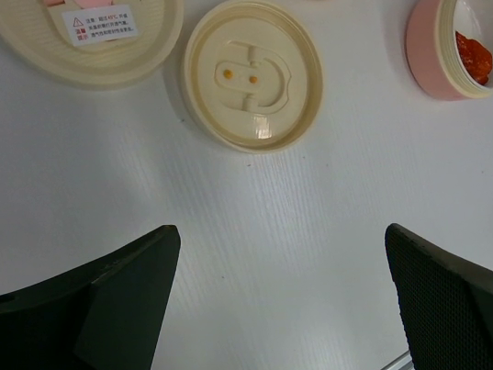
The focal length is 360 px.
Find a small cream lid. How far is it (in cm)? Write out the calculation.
Pixel: (252, 72)
Edges: (200, 23), (306, 129)
Span in the image = sqrt((306 - 200)**2 + (129 - 23)**2) = 150 px
Real span ~ 11.4 cm
Depth = focal length * real span / span in the image = 360 * 11.4 / 150 = 27.4 cm
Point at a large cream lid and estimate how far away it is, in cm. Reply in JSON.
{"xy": [26, 1], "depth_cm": 20.6}
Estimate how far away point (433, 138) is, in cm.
38.4
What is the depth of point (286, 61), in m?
0.291
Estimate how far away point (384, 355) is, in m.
0.377
